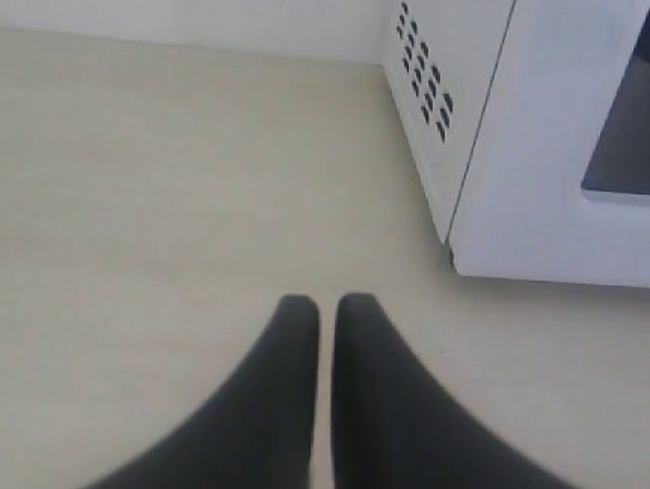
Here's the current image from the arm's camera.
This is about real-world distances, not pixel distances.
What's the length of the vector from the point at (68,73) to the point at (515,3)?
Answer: 38 cm
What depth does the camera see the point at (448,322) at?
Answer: 40 cm
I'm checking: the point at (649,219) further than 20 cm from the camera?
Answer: Yes
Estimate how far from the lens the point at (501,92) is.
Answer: 34 cm
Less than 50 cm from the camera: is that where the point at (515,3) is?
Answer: Yes
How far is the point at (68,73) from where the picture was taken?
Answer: 58 cm
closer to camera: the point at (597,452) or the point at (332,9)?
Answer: The point at (597,452)
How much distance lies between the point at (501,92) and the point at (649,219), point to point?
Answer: 11 cm
